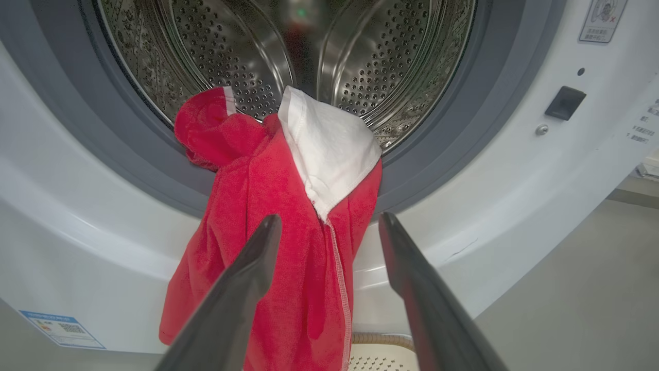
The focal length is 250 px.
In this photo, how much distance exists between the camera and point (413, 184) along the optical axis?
21.9cm

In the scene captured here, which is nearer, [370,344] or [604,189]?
[604,189]

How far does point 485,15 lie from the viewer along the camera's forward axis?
0.560 feet

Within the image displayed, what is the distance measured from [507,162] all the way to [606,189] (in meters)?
0.093

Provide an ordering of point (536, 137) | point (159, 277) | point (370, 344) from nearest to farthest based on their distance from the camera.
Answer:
point (536, 137) → point (159, 277) → point (370, 344)

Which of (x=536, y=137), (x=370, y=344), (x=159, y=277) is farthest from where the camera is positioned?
(x=370, y=344)

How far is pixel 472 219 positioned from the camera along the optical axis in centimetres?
24.1

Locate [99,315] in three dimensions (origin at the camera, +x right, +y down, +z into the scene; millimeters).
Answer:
(-302, 177, 314)

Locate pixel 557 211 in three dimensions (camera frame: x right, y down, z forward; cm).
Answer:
(20.6, 2.8, 22.0)

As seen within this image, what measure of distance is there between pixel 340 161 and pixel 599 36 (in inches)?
7.68

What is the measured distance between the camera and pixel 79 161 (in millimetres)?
190

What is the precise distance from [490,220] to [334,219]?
150 mm

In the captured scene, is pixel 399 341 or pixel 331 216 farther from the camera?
pixel 399 341

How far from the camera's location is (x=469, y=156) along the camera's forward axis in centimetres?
20.4

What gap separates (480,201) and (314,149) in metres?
0.161

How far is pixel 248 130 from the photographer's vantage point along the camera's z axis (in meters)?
0.269

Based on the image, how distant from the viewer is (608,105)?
0.171 m

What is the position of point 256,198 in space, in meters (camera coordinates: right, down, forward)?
(-0.058, 0.015, 0.201)

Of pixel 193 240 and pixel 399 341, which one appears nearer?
pixel 193 240

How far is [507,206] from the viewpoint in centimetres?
22.7

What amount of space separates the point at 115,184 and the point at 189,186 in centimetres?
5.8

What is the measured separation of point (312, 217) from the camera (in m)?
0.210

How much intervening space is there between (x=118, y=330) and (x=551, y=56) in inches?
22.23
